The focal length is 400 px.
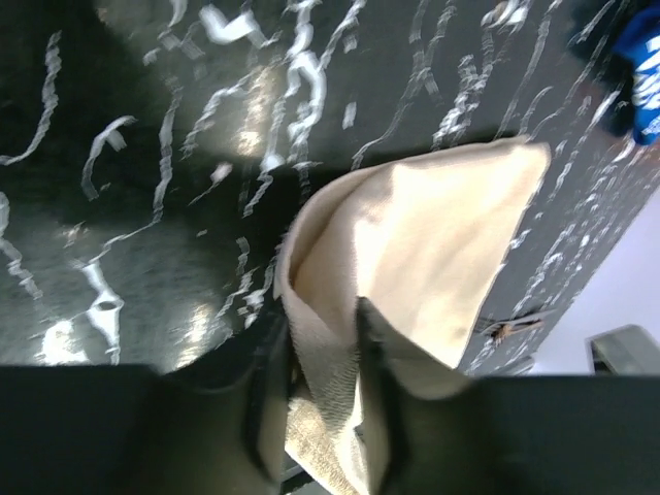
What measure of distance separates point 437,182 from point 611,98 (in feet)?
0.710

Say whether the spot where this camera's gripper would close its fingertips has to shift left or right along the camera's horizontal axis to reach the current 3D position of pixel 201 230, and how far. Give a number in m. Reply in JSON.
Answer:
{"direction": "left", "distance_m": 0.049}

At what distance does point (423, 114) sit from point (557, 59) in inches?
4.49

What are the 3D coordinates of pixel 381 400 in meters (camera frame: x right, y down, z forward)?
(0.009, 0.028, 0.075)

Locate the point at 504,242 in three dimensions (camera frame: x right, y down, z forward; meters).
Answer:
(0.132, -0.006, 0.305)

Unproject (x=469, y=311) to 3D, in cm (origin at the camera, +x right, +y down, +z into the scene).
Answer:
(11.6, 5.1, 33.7)

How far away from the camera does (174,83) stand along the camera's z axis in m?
0.122

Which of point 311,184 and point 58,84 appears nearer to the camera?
point 58,84

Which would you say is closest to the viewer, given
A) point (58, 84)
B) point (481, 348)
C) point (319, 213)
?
point (58, 84)

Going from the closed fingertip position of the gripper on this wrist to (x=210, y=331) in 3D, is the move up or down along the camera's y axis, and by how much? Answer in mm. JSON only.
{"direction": "down", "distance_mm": 19}

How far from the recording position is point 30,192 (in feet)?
0.376

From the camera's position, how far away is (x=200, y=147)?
13.8 cm

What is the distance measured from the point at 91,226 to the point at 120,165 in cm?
2.3

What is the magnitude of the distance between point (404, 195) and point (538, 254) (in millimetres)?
291

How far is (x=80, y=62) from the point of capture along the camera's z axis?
105 millimetres

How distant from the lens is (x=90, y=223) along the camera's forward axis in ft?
0.424

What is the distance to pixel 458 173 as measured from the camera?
0.221 metres

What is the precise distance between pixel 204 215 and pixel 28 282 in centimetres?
6.0

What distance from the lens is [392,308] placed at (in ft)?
0.852

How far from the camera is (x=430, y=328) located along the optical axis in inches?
12.45

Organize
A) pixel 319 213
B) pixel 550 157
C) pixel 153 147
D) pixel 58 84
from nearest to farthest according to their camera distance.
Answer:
pixel 58 84 < pixel 153 147 < pixel 319 213 < pixel 550 157

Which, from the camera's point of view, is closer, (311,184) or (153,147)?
(153,147)

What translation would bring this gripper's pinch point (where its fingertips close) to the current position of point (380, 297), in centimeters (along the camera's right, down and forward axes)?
(3.1, 0.8, 9.0)

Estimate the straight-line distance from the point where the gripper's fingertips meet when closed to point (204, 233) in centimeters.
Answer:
5.5

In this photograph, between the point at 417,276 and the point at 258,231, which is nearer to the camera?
the point at 258,231

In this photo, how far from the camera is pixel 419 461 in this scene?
0.186 feet

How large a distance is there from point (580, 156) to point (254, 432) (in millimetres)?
379
